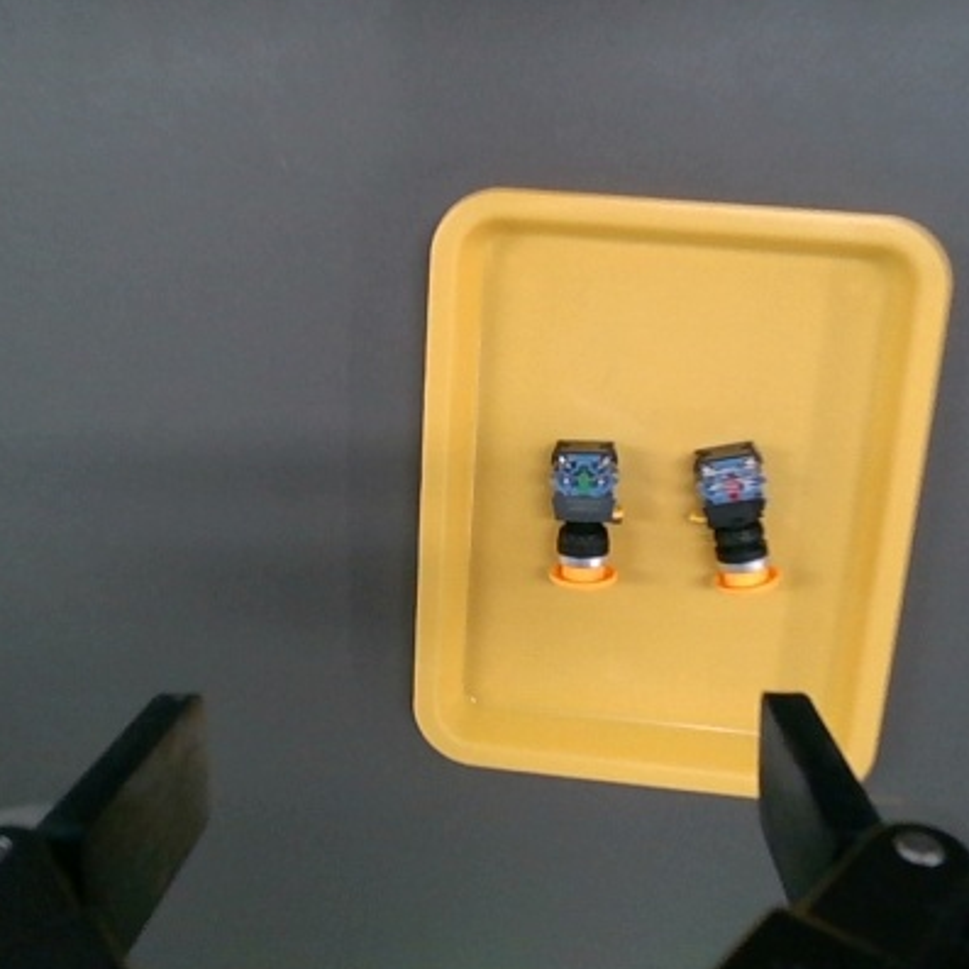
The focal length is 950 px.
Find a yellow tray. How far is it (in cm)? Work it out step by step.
Location: (667, 318)
Endpoints: (651, 784), (696, 202)
Apparent size = sqrt((696 - 651)^2 + (784 - 202)^2) = 584 px
Actual size ≈ 33.5 cm
Depth = focal length * actual size / apparent size = 950 * 33.5 / 584 = 54.5 cm
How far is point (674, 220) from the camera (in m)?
0.49
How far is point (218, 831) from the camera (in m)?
0.62
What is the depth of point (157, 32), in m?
0.52
